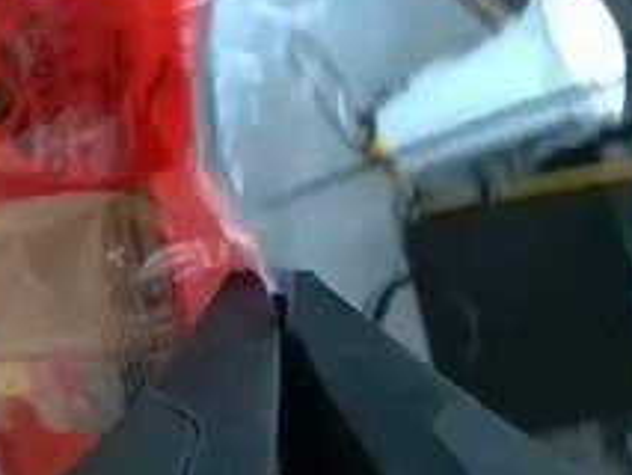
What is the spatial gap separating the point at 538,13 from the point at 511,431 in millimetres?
2514

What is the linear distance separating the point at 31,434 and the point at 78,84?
0.048 m

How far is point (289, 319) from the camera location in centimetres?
9.3

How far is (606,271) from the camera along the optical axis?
226.3cm

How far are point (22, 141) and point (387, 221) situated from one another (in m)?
2.469

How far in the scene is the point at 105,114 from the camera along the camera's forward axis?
0.380ft

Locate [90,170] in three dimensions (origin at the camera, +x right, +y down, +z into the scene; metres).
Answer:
(-0.028, -0.008, 0.118)

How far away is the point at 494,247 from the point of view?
7.892 ft

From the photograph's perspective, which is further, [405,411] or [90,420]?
[90,420]

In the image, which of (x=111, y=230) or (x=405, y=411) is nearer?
(x=405, y=411)

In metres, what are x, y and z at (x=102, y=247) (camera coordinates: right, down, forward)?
(-0.027, 0.001, 0.119)

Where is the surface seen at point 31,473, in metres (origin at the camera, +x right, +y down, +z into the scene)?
(-0.039, 0.032, 0.132)

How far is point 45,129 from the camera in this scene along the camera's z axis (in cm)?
11.9

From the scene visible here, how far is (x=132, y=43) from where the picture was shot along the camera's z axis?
0.113 meters

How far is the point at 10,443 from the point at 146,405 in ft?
0.224

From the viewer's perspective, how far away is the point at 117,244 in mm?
118

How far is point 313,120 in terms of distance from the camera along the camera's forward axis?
7.979ft

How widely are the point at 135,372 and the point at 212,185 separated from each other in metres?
0.026

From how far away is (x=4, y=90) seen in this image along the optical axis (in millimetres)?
121
